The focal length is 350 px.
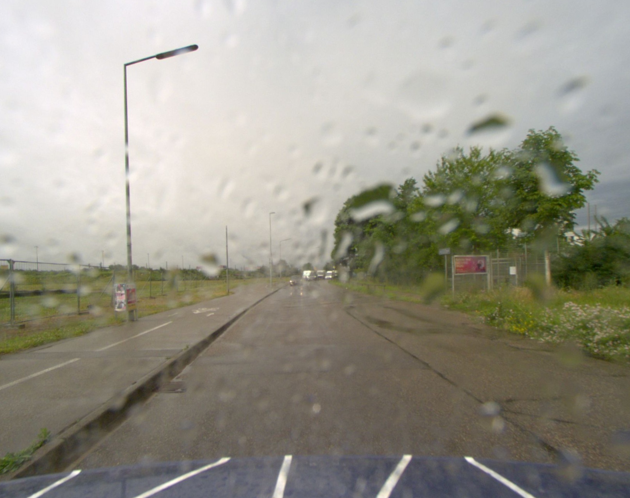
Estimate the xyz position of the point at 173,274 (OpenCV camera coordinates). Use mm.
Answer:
(-12505, 2214, 30040)

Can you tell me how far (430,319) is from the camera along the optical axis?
1182 cm

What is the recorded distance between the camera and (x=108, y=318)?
1223 cm

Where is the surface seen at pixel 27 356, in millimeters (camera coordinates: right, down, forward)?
(-5814, 2159, 6526)

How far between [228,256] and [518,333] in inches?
881

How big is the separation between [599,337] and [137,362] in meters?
8.31

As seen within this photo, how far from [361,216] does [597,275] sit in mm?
38351

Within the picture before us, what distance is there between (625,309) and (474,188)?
12473mm

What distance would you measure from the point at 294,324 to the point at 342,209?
50782 mm

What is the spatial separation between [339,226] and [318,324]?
147ft

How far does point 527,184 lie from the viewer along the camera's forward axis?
580 inches

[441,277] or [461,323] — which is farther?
[441,277]

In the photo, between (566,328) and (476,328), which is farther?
(476,328)

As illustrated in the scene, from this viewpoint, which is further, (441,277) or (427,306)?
(441,277)

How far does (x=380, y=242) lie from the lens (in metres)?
40.8

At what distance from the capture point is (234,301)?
2005 centimetres

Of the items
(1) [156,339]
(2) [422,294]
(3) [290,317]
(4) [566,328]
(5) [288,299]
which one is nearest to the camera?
(4) [566,328]

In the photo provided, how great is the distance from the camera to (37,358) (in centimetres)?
659

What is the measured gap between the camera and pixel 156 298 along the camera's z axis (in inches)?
909

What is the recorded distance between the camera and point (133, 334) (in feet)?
29.6

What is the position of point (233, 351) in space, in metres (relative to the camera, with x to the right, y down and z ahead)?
(-1.82, 2.28, 7.58)

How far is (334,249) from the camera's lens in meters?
64.4

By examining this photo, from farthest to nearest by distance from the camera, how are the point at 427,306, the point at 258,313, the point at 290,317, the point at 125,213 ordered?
the point at 427,306, the point at 258,313, the point at 290,317, the point at 125,213
